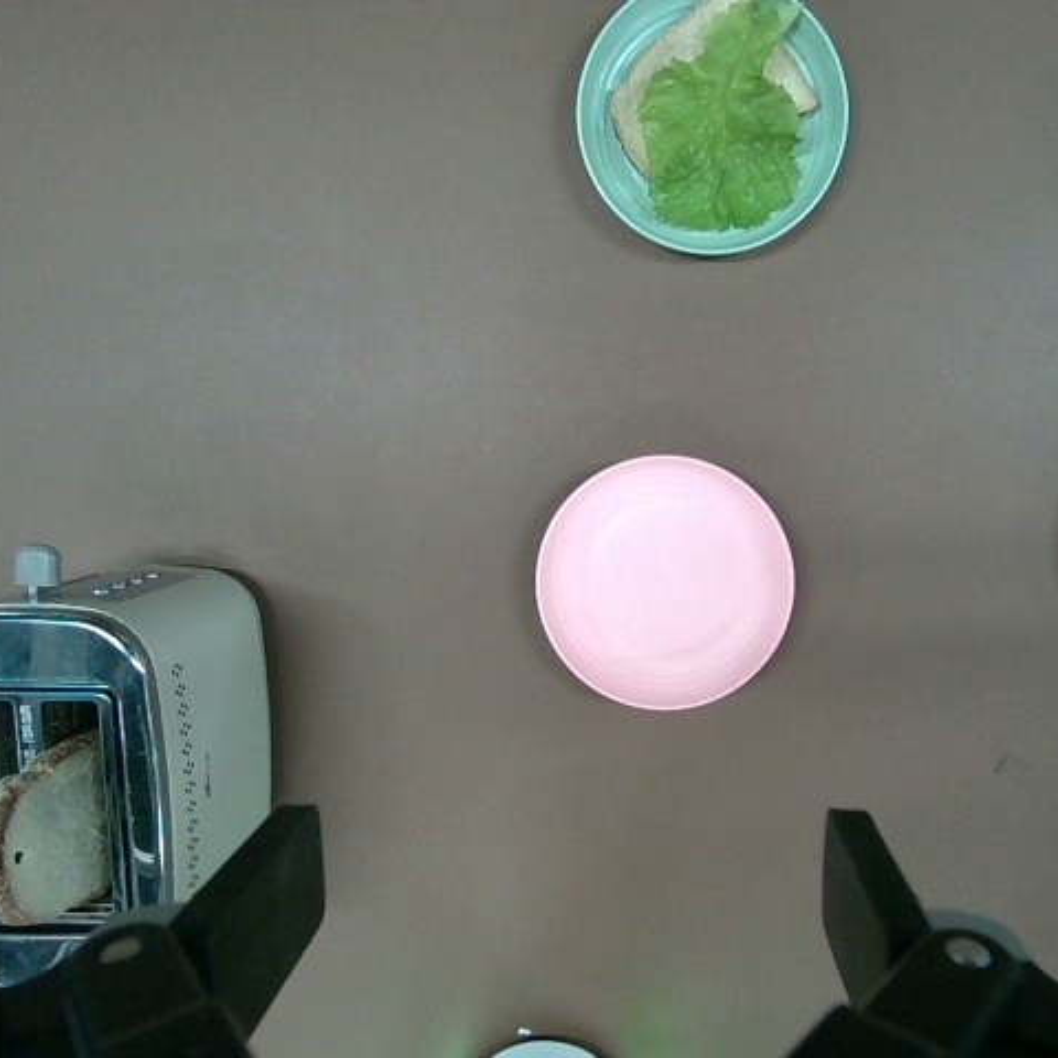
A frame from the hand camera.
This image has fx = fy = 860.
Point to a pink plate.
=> (666, 583)
